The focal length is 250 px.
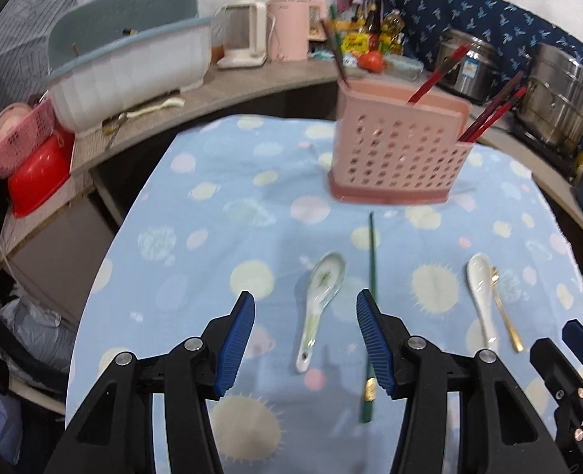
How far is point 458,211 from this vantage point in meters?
0.310

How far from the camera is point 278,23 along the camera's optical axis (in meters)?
0.570

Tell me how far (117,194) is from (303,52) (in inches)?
27.65

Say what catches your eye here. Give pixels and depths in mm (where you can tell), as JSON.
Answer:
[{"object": "dish-drainer box", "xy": [129, 67], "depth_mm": 334}, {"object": "white spoon", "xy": [481, 287], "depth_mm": 229}, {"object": "green chopstick", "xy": [371, 275], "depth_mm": 255}, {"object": "small gold spoon", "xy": [513, 336]}, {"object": "patterned ceramic spoon", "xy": [321, 303], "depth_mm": 237}, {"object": "pink perforated utensil holder", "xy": [398, 149], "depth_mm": 256}]

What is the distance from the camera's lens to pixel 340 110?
0.253 metres

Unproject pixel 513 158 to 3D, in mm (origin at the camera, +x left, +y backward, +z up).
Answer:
(-519, -394, 183)

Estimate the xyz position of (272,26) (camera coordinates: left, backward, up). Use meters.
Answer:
(0.062, -0.512, 0.581)

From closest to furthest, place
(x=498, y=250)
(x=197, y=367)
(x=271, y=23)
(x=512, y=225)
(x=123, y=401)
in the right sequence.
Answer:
(x=123, y=401) → (x=197, y=367) → (x=498, y=250) → (x=512, y=225) → (x=271, y=23)

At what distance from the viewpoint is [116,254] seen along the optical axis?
0.855ft

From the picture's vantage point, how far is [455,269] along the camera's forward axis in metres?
0.253

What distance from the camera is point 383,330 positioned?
3.38 inches

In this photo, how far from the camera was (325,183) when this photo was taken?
34.4 centimetres

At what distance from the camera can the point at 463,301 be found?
0.748 ft

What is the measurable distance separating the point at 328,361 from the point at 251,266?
12.5cm

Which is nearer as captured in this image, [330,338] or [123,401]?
[123,401]

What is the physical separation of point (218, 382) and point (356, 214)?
27.6 cm

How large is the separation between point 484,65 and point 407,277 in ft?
2.889

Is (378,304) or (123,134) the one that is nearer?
(378,304)
